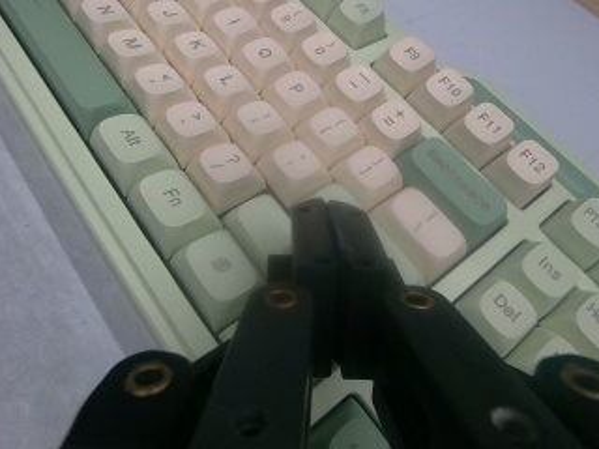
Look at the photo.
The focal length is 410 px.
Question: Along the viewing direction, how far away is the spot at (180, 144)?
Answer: I'd estimate 119 millimeters.

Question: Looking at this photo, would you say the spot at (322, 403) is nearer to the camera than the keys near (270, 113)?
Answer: yes

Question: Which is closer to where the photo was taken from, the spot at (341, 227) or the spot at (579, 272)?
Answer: The spot at (341, 227) is nearer.

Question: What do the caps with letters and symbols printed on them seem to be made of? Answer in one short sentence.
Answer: They seem to be made of plastic.

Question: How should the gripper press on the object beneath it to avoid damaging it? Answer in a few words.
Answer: Gently, one key at a time.

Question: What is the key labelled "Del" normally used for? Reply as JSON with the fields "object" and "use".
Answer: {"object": "Del key", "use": "deleting text or selected items"}

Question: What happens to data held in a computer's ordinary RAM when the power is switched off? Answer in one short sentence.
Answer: The data is lost because ordinary RAM needs power to keep it.

